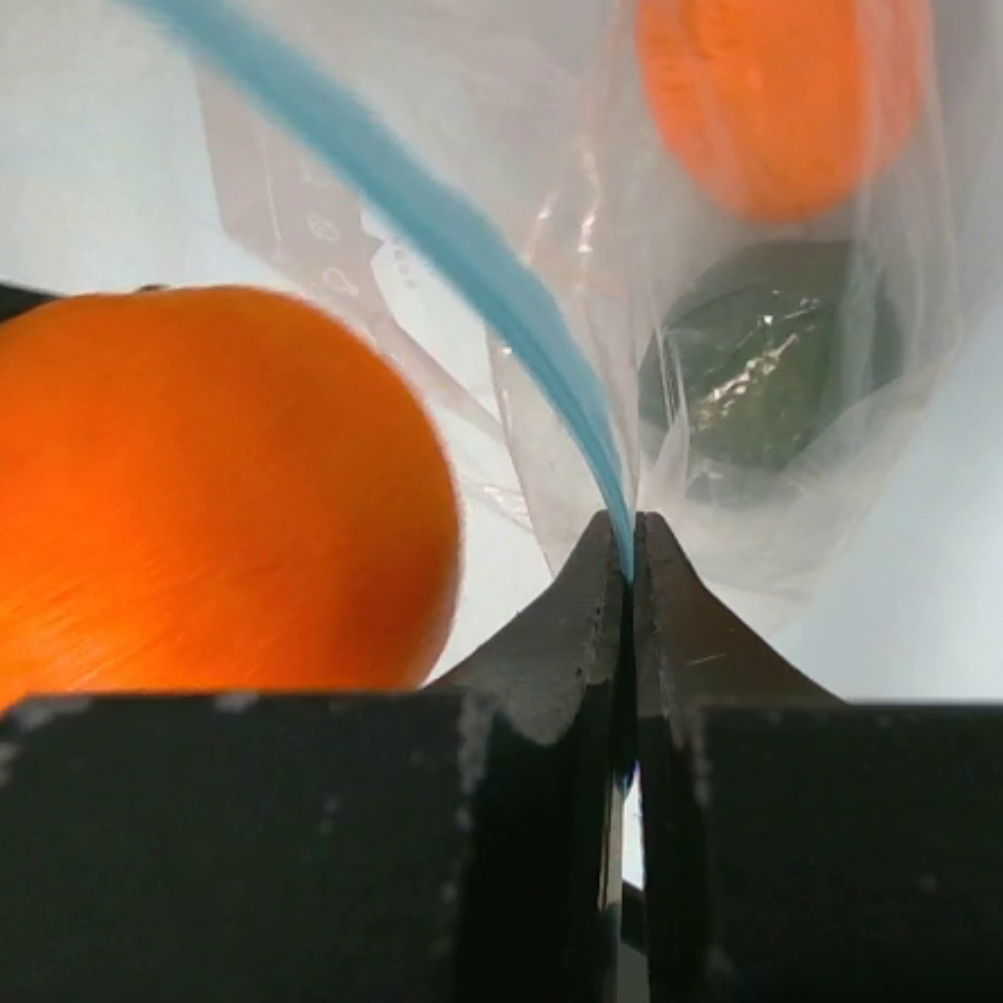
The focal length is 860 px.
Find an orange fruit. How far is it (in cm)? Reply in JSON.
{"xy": [783, 32], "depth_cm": 24.4}
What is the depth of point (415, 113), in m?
0.337
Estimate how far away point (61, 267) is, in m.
0.432
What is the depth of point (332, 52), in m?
0.343
